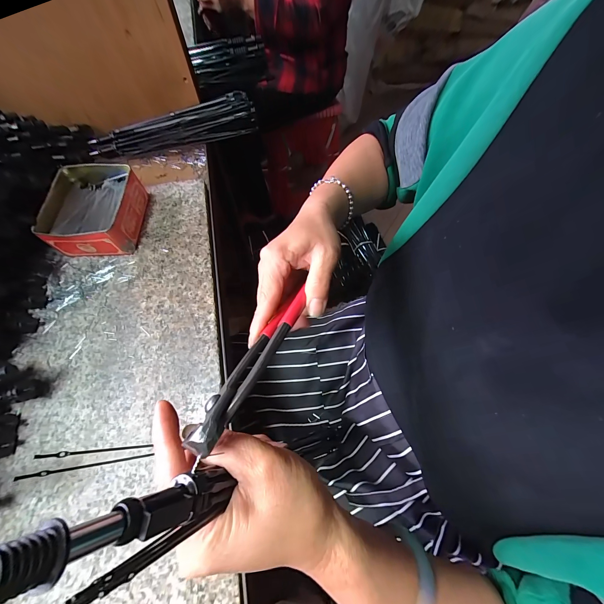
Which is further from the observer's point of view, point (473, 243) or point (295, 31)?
point (295, 31)

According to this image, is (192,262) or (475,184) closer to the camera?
(475,184)

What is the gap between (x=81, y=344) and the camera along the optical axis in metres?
0.301

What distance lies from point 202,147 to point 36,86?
24.9 centimetres

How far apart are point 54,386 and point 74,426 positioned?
53 mm

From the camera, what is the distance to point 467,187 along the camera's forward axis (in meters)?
0.221

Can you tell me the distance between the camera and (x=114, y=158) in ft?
1.488

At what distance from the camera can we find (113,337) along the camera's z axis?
30.5 centimetres

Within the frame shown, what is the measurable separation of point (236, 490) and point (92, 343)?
0.270 meters

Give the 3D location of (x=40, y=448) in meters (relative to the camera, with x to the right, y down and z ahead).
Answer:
(-0.261, 0.146, 0.257)

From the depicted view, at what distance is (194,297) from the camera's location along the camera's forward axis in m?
0.326

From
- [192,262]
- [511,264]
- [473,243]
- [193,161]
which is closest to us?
[511,264]

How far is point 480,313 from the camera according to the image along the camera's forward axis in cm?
20.3

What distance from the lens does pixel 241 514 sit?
0.129 metres

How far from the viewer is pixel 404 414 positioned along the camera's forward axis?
0.295 metres

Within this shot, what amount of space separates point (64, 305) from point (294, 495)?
359mm

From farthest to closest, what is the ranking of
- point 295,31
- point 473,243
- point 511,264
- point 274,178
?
point 274,178 → point 295,31 → point 473,243 → point 511,264

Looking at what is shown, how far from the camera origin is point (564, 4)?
0.166 metres

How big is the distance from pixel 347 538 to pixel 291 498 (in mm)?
48

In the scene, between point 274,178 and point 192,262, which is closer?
point 192,262

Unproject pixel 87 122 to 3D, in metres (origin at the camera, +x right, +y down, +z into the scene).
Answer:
(-0.385, -0.322, 0.462)

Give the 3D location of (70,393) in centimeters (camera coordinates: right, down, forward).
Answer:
(-25.0, 9.9, 27.8)

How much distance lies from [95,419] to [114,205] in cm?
27.3
